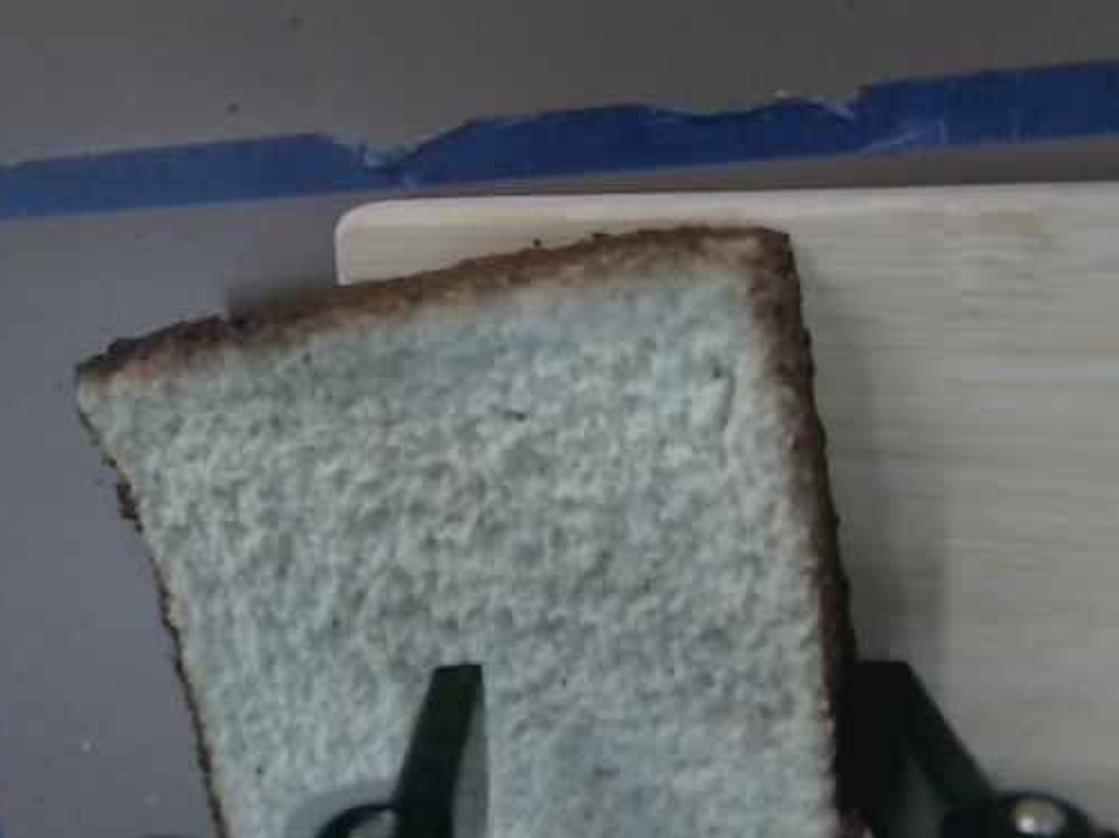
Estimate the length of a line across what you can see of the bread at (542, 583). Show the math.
Actual span: about 10.0 cm
Endpoints: (177, 640), (832, 539)
Span in the image = sqrt((832 - 177)^2 + (640 - 539)^2) = 663 px
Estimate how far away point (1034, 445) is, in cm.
14.5
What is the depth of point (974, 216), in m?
0.141
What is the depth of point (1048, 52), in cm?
14.3
